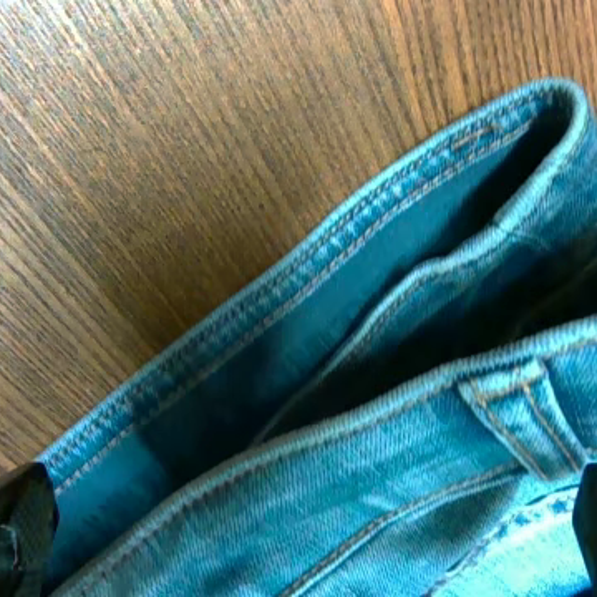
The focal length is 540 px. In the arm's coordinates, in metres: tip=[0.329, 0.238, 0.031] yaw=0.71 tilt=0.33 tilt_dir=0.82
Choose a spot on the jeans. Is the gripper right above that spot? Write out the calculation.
Jeans: pixel (309, 387)
Spot straight below the gripper: (300, 456)
Offset right in the picture ~ 0.010 m
Offset up in the picture ~ -0.003 m
Picture right, in the arm's axes = (cos(yaw), sin(yaw)) = (cos(0.71), sin(0.71)) = (0.758, 0.652)
Picture up, in the arm's axes = (-sin(yaw), cos(yaw)) = (-0.652, 0.758)
Move = offset right * picture right + offset up * picture up = 0.010 * (0.758, 0.652) + (-0.003) * (-0.652, 0.758) = (0.010, 0.004) m
New position = tip + move = (0.329, 0.238) + (0.010, 0.004) = (0.339, 0.242) m
Length of the move = sqrt(0.010**2 + 0.004**2) = 0.011 m
Lined up (within 0.02 m)? 0.011 < 0.02, so yes
